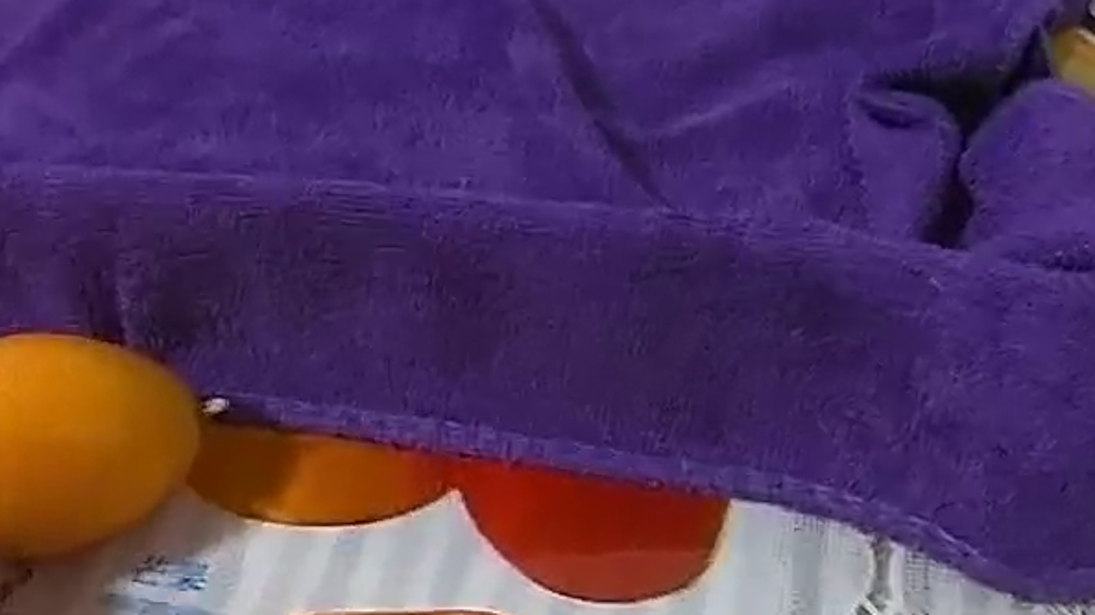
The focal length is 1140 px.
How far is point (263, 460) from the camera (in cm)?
17.2
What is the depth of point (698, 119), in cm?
21.0
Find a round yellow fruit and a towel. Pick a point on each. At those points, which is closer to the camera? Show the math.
Round yellow fruit: pixel (41, 447), depth: about 14.8 cm
Towel: pixel (575, 132), depth: about 19.7 cm
Comparison: 14.8 < 19.7
Closer: round yellow fruit
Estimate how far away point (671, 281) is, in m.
0.14
